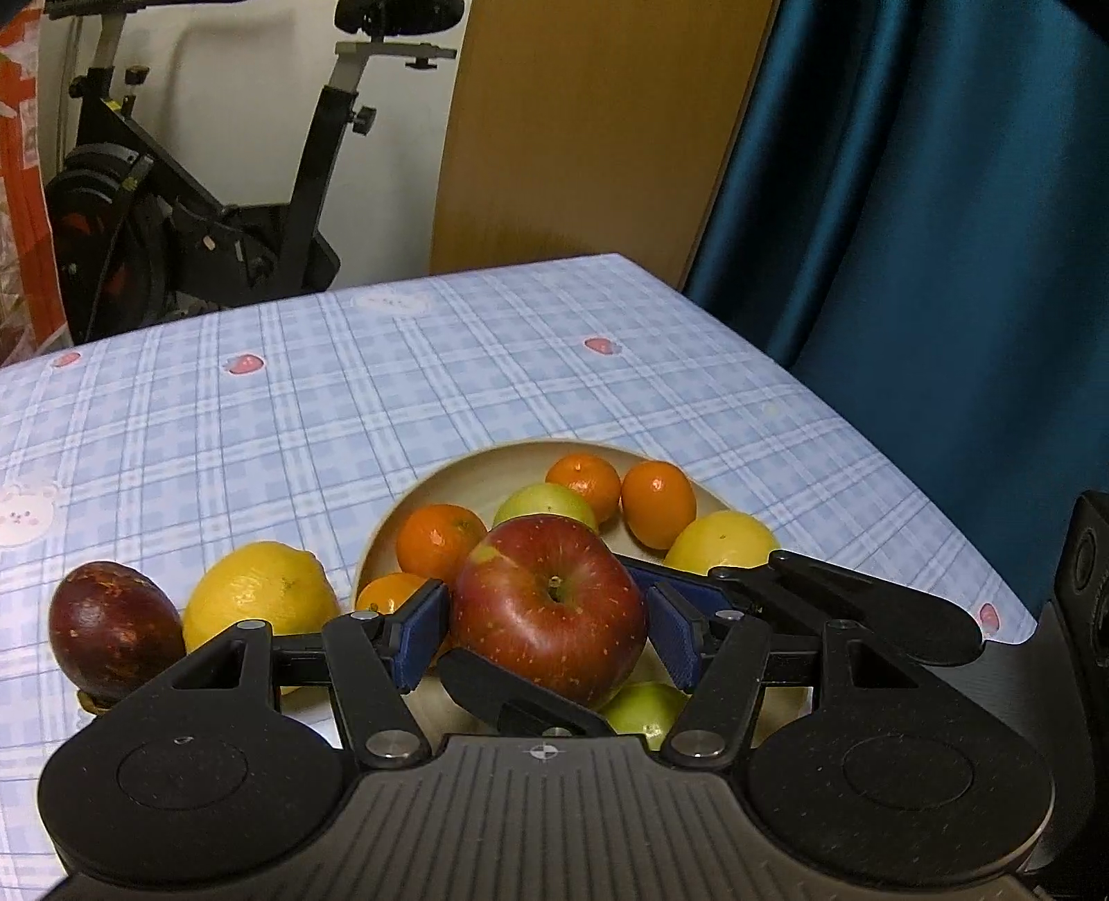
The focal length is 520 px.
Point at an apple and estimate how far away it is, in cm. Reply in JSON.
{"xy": [545, 601], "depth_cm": 12.5}
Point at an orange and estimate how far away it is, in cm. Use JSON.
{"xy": [656, 495], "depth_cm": 23.9}
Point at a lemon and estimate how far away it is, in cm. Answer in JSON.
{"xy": [729, 536], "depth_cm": 20.2}
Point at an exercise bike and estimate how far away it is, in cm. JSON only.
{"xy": [147, 248], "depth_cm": 77.4}
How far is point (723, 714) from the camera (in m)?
0.067
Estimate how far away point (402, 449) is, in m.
0.281
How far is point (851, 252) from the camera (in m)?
0.427
